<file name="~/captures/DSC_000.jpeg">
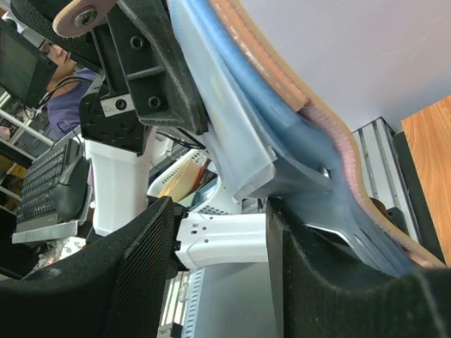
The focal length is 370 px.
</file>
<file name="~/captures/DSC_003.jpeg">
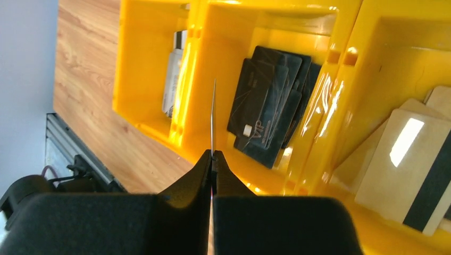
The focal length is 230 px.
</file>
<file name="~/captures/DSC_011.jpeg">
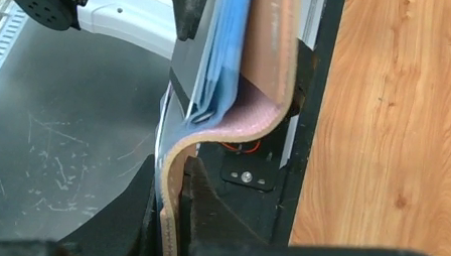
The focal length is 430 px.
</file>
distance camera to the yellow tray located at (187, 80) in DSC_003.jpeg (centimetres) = 20.4
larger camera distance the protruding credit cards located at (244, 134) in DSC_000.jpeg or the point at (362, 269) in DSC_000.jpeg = protruding credit cards located at (244, 134) in DSC_000.jpeg
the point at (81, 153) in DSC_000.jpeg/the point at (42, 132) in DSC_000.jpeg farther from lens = point at (42, 132) in DSC_000.jpeg
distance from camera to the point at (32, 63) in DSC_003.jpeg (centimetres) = 57.2
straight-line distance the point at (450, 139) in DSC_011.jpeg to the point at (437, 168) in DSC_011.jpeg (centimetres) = 4.4
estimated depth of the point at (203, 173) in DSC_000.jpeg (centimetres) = 96.2
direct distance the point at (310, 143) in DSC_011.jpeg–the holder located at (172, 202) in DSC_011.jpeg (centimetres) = 49.0
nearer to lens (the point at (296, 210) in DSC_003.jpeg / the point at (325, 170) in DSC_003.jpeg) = point at (296, 210) in DSC_003.jpeg
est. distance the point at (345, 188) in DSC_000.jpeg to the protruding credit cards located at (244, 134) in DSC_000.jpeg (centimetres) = 3.3
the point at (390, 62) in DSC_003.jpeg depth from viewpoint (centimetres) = 17.5
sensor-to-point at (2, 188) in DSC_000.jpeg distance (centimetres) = 432.6
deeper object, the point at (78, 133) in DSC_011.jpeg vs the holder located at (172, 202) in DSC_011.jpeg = point at (78, 133) in DSC_011.jpeg
